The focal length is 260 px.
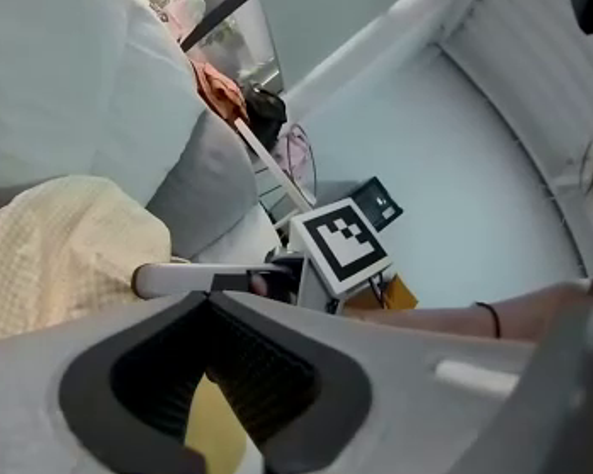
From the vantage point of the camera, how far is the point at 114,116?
0.26 meters

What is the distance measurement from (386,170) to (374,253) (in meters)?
2.66

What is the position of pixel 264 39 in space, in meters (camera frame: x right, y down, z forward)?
(-0.125, -1.230, 1.320)

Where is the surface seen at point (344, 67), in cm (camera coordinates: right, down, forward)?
(39.1, -110.5, 154.4)

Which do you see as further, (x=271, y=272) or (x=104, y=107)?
(x=104, y=107)

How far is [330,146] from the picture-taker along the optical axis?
2624 mm

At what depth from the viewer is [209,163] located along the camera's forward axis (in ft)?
1.52

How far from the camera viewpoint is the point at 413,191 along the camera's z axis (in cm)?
265.9

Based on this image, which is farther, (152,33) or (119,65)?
(152,33)

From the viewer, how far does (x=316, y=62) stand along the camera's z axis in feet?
4.78

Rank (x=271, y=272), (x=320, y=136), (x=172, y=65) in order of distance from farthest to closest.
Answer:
(x=320, y=136) > (x=172, y=65) > (x=271, y=272)

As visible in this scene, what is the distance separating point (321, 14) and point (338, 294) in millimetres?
1390

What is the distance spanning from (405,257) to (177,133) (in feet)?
8.89

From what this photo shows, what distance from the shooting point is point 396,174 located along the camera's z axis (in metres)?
2.65

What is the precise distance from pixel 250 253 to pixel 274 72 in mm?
1449

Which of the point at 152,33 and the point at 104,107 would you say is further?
the point at 152,33

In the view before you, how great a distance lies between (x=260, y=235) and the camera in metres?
0.62

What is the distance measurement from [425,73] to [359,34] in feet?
4.70

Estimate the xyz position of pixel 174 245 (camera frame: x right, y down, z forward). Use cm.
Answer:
(-22.4, 2.4, 44.8)

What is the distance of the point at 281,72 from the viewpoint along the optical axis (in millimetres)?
1261

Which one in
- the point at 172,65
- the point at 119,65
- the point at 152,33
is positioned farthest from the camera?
the point at 172,65

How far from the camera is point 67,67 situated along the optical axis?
0.15 metres

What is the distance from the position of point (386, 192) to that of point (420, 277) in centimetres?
104.3
